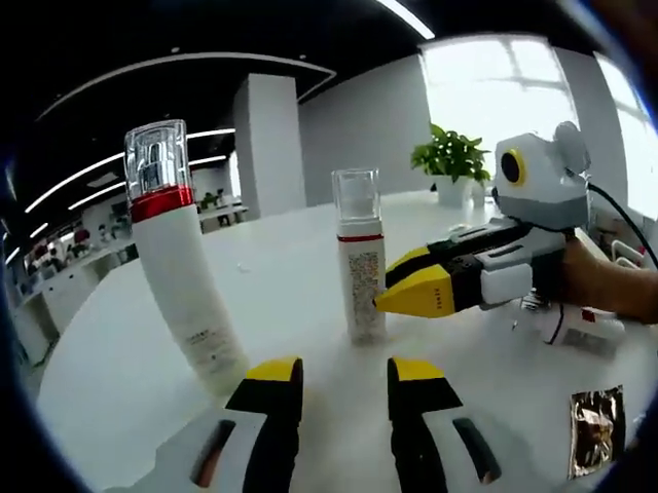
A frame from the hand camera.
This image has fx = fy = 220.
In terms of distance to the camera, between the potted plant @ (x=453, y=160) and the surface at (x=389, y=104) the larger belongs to the surface at (x=389, y=104).
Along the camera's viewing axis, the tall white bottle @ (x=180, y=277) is 3.4 inches out.
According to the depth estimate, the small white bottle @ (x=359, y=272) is 5.3 inches from the camera.
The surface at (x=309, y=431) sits 3.5 inches from the camera.
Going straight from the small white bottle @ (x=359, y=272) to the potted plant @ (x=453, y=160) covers 34.4 inches.
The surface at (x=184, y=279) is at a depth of 3.5 inches.
